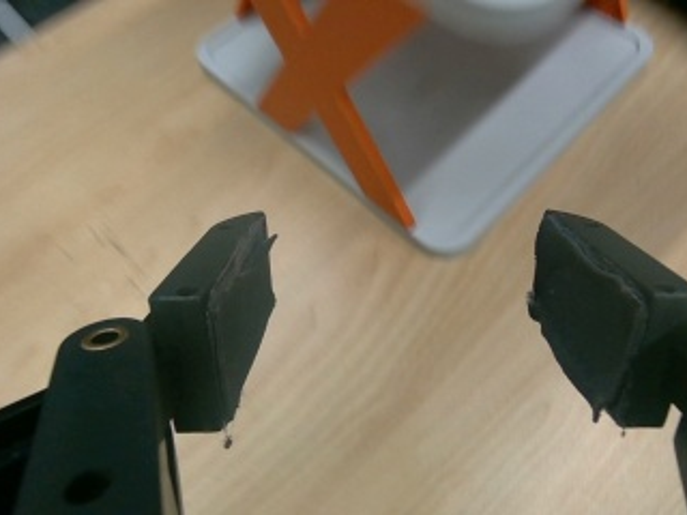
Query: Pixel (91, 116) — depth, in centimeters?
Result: 35.7 cm, roughly.
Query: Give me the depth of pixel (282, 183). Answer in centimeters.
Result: The depth is 31.6 cm.
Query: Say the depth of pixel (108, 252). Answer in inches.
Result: Close to 12.1 in.
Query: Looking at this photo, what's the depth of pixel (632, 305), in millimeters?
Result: It's about 72 mm away.
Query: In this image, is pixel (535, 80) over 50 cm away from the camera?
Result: no
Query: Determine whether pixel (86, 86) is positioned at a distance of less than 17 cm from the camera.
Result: no
